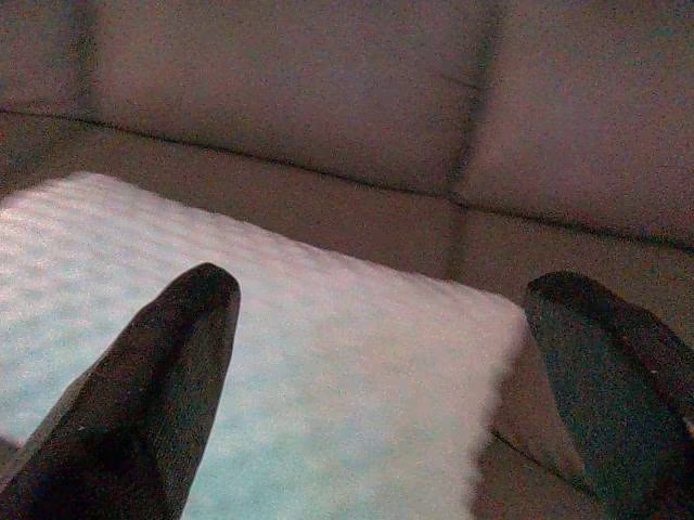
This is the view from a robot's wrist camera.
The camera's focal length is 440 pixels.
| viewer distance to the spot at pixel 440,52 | 468 mm |
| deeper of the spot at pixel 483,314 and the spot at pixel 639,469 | the spot at pixel 483,314 |
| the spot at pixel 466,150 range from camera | 500 mm |
